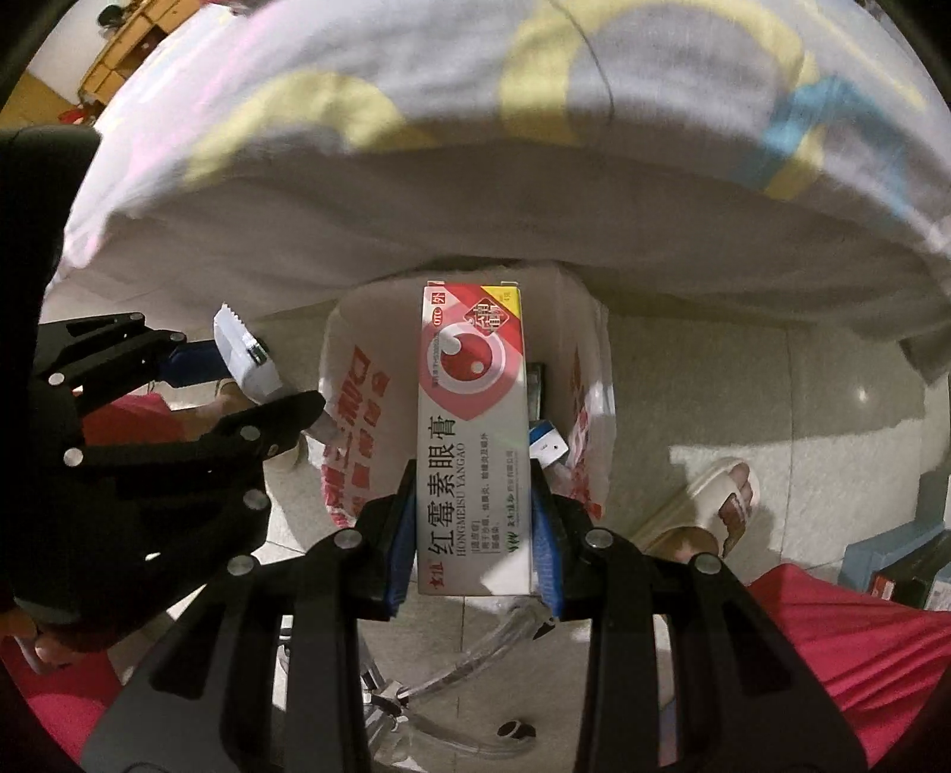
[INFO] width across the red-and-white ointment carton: 1.3 inches.
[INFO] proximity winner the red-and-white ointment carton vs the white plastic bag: The red-and-white ointment carton.
